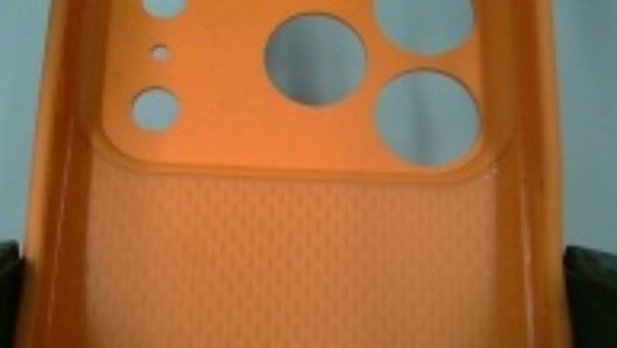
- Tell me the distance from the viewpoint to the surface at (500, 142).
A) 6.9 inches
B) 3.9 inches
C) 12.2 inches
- B
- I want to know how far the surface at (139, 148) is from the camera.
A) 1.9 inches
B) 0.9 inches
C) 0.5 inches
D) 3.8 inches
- D
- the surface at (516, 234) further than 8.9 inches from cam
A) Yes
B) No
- B
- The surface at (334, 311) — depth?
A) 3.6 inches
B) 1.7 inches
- A
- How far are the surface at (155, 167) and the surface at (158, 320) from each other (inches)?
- 0.8 inches
